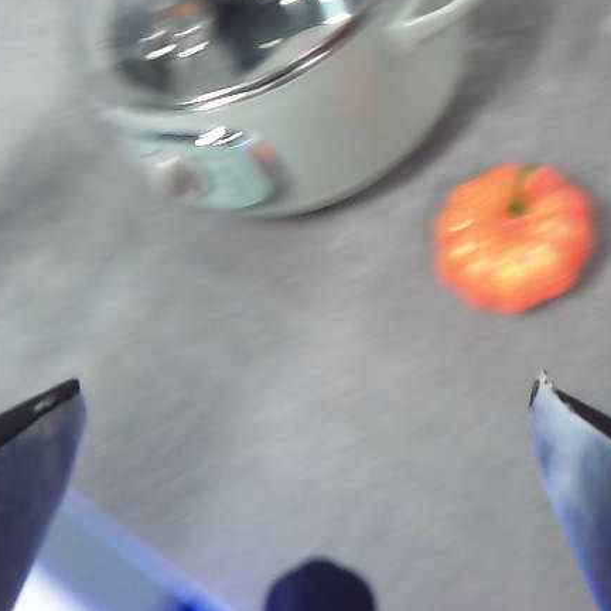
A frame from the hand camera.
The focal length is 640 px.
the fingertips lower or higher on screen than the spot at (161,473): higher
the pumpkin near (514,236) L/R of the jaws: right
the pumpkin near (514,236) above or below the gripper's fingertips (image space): above
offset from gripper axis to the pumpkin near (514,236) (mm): right 109, down 32
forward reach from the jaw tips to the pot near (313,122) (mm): 248
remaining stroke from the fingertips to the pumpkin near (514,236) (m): 0.209
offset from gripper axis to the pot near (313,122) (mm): right 3, up 22
